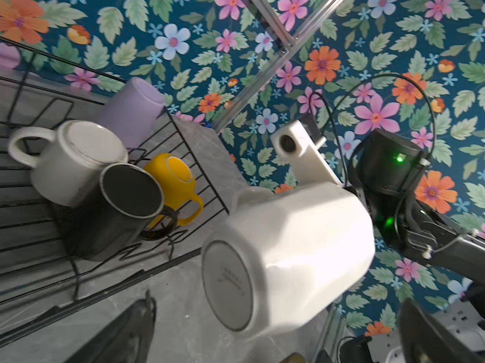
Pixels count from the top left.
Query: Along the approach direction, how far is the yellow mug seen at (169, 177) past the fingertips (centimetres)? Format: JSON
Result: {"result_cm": 27.2}
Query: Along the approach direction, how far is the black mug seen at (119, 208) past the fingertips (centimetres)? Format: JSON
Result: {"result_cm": 17.3}
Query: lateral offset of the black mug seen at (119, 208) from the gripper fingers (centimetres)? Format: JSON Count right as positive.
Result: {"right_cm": -17.2}
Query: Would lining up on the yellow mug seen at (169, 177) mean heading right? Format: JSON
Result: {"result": false}
